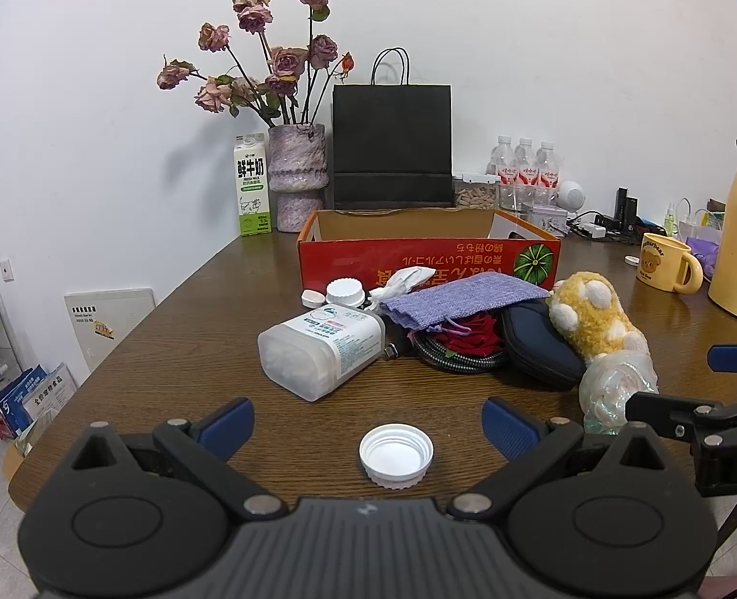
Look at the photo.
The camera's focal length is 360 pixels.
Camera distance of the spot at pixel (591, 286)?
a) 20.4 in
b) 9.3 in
b) 9.3 in
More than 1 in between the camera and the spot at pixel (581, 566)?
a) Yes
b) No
a) Yes
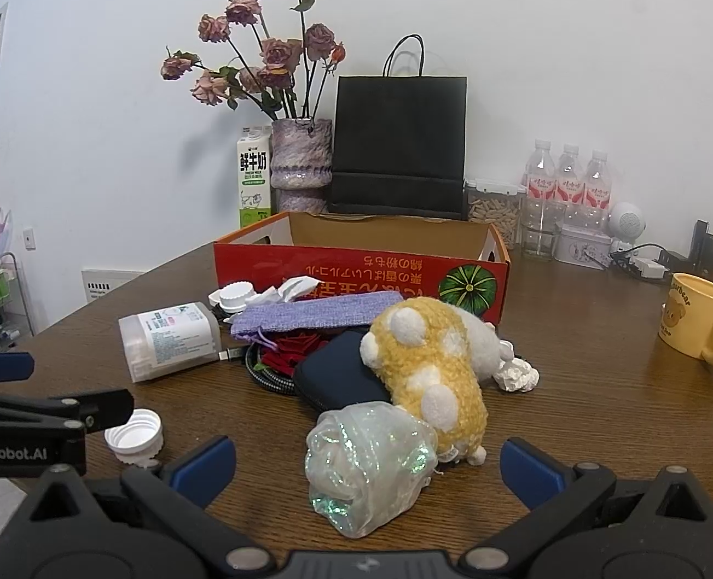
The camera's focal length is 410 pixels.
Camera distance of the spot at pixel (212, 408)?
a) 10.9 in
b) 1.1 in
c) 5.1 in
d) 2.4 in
a) 10.9 in
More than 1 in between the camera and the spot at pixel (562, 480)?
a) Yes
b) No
a) Yes
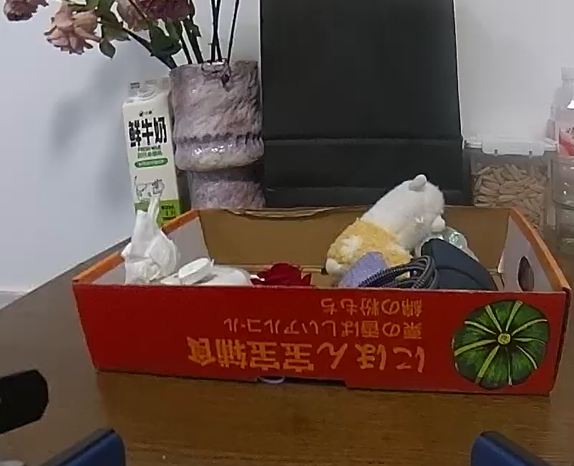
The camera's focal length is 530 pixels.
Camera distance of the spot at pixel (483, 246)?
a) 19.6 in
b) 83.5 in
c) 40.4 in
a) 19.6 in
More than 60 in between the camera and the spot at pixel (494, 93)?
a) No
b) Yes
a) No
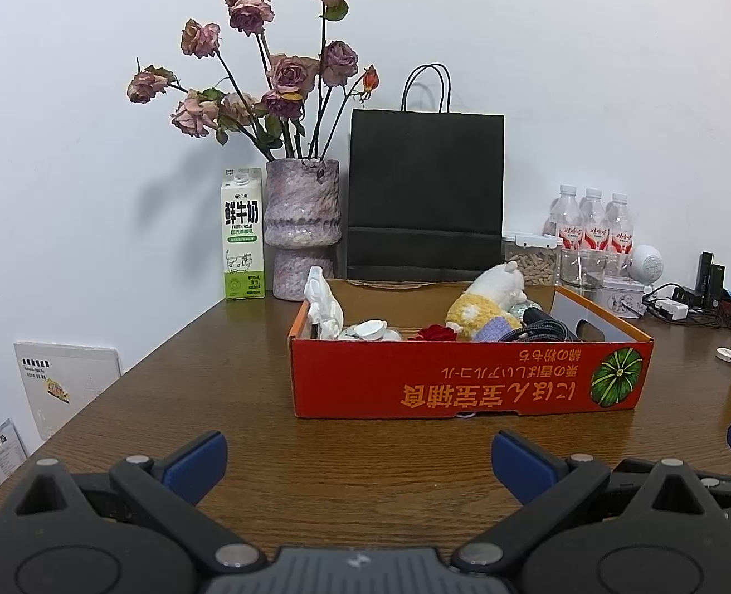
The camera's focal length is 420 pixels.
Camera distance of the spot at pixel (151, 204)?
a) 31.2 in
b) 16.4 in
a) 31.2 in
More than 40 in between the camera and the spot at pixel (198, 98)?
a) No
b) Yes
a) No
